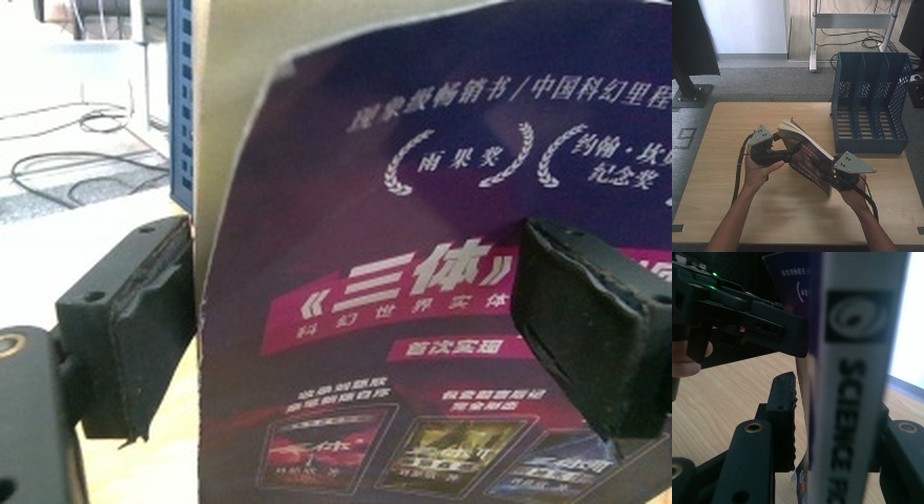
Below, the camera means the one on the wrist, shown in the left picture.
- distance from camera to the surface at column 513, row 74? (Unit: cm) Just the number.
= 9.3
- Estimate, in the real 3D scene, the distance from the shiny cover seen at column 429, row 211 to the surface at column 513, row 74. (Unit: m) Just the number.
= 0.033
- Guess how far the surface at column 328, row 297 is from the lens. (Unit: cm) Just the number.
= 11.4
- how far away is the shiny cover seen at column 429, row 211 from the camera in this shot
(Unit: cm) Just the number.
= 10.8
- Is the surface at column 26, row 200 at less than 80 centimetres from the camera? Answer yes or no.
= No.
